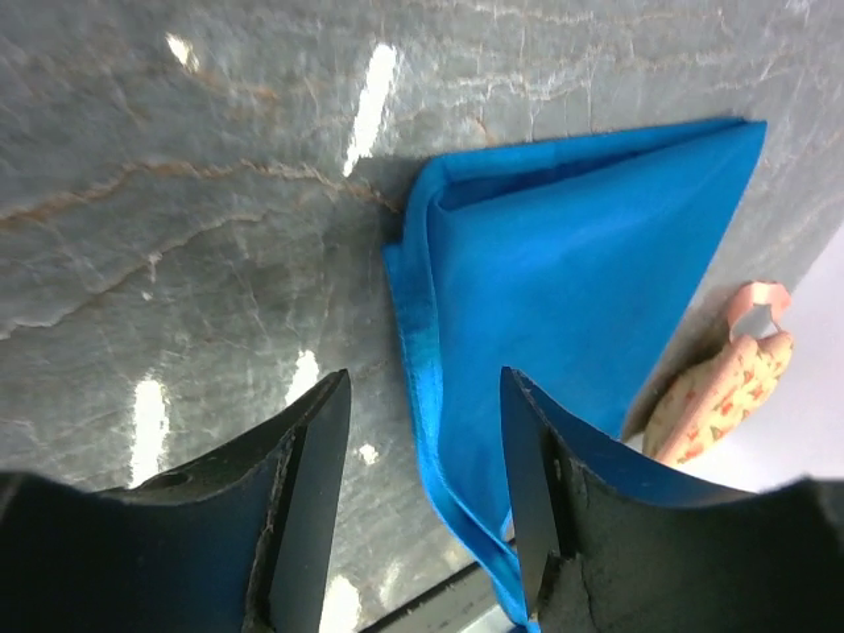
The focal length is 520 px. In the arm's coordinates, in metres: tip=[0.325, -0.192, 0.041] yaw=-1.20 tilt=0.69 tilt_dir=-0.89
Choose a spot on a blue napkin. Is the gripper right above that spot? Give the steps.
Blue napkin: pixel (549, 260)
Where the gripper would land: (361, 324)
Error right in the image ≈ 0.082 m
Error up in the image ≈ -0.004 m
Image right, in the arm's axes = (cos(yaw), sin(yaw)) = (cos(-1.20), sin(-1.20)) = (0.362, -0.932)
Image up, in the arm's axes = (-sin(yaw), cos(yaw)) = (0.932, 0.362)
Move = error right · image right + error up · image up = 0.082 · (0.362, -0.932) + (-0.004) · (0.932, 0.362) = (0.026, -0.078) m
New position = tip + move = (0.325, -0.192) + (0.026, -0.078) = (0.351, -0.270) m
Length of the move = √(0.026² + (-0.078)²) = 0.082 m
Lined up (within 0.02 m)? 0.082 ≥ 0.02, so no
